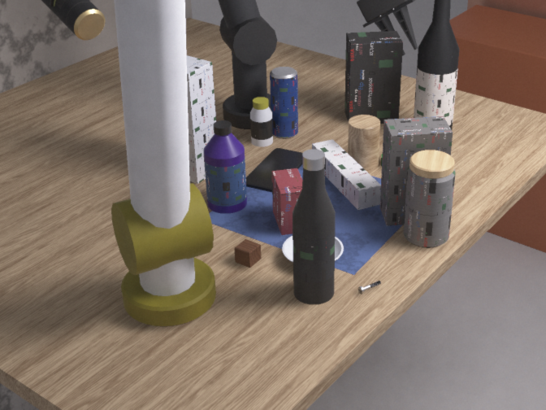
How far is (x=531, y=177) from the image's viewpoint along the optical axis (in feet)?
5.023

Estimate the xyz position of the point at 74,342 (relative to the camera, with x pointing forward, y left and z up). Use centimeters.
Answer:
(117.8, 27.3, -18.8)

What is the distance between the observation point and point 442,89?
1.569 m

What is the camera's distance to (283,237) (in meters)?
1.380

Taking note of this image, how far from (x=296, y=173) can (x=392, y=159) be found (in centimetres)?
16.2

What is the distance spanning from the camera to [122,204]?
114.9 centimetres

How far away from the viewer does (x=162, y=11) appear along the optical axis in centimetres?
94.2

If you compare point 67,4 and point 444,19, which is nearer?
point 67,4

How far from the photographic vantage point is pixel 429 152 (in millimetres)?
1316

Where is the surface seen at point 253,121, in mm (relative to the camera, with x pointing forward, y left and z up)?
(1630, 38, 160)

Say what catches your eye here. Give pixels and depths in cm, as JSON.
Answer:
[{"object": "can", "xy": [284, 102], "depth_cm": 163.1}, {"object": "bottle", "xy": [261, 123], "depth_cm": 162.4}]

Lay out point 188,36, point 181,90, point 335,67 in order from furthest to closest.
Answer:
point 188,36
point 335,67
point 181,90

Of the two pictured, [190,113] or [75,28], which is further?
[190,113]

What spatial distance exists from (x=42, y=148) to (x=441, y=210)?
0.805m

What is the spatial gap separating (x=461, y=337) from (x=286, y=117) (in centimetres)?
122.5

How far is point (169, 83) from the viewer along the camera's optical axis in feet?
3.290

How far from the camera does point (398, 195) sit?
1371 mm

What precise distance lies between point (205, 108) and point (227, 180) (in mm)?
154
